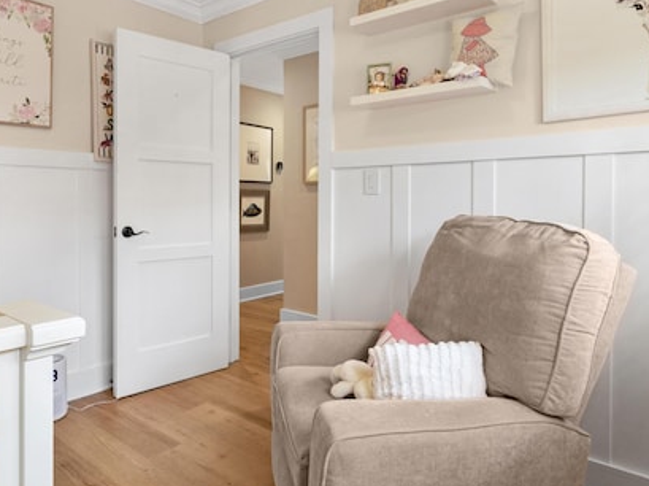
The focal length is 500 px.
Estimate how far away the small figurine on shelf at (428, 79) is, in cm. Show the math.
Endpoints: (410, 85), (444, 77)
Actual size ~ 15.0 cm
Apparent size = sqrt((444 - 410)**2 + (85 - 77)**2) = 35 px
Distance = focal length * actual size / apparent size = 500 * 15.0 / 35 = 214.3 cm
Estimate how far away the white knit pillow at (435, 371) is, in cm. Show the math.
Endpoints: (373, 372), (484, 371)
Actual size ~ 29.6 cm
Apparent size = sqrt((484 - 373)**2 + (372 - 371)**2) = 111 px
Distance = focal length * actual size / apparent size = 500 * 29.6 / 111 = 133.3 cm
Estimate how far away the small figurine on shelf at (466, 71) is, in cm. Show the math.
Endpoints: (446, 71), (482, 71)
Actual size ~ 14.4 cm
Apparent size = 482 - 446 = 36 px
Distance = focal length * actual size / apparent size = 500 * 14.4 / 36 = 200.0 cm
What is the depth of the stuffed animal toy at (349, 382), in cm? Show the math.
Endpoints: (330, 379), (374, 379)
Actual size ~ 12.7 cm
Apparent size = 374 - 330 = 44 px
Distance = focal length * actual size / apparent size = 500 * 12.7 / 44 = 144.3 cm
